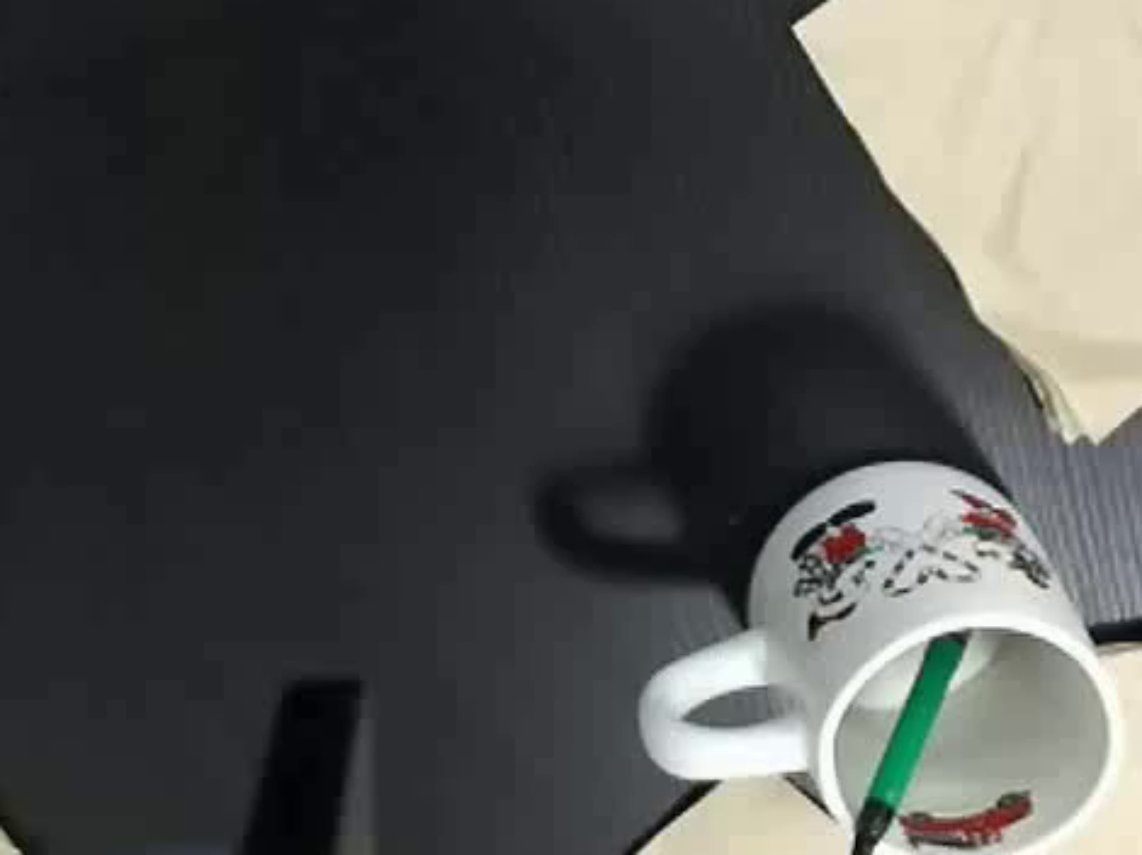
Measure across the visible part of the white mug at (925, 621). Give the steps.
Physical size: about 12.0 cm
Edge pixels: (842, 825), (983, 481)
Size in the image = sqrt((983 - 842)^2 + (825 - 481)^2) = 372 px
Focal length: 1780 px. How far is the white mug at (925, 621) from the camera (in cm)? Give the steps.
Distance = focal length * physical size / size in the image = 1780 * 12.0 / 372 = 57.4 cm
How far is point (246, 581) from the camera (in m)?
0.598
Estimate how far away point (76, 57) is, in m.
0.523
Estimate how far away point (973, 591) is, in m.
0.507
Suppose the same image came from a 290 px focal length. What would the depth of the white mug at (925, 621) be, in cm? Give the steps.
Distance = focal length * physical size / size in the image = 290 * 12.0 / 372 = 9.4 cm
